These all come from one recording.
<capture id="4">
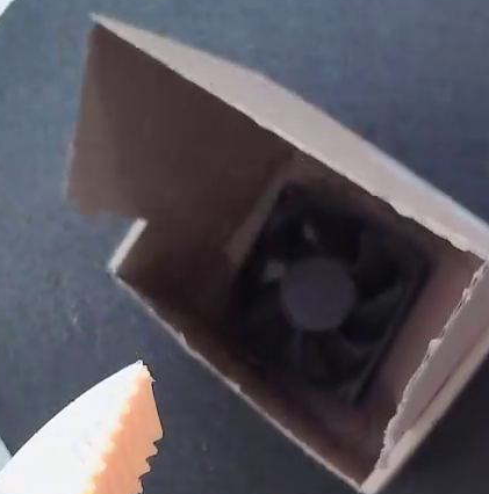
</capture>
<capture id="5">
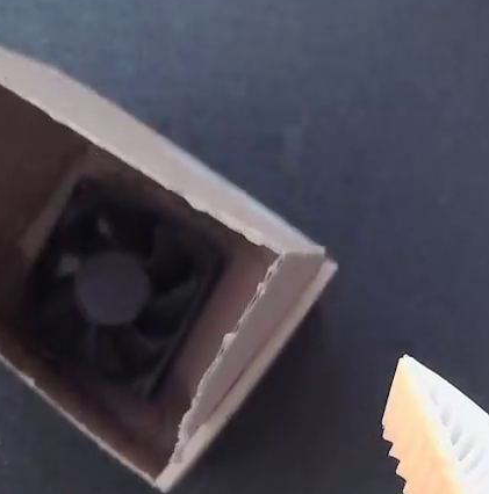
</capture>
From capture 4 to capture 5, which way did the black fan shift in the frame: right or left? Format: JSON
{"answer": "left"}

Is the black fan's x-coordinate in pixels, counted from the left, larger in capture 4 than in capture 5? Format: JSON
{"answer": "yes"}

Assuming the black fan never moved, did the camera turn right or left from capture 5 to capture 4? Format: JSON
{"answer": "left"}

